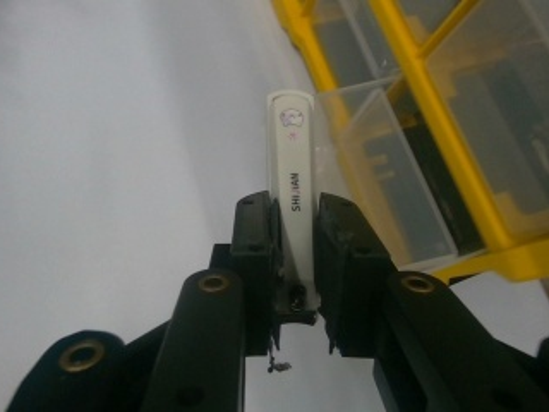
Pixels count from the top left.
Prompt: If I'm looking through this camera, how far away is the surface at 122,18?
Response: 12.9 inches

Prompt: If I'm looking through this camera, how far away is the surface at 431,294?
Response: 2.7 inches

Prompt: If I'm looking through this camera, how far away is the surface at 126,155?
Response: 11.5 inches

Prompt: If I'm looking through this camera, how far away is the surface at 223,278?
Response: 2.8 inches

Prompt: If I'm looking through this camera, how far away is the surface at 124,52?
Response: 12.6 inches

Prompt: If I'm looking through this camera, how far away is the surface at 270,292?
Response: 3.0 inches

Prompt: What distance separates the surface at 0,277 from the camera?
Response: 9.8 inches

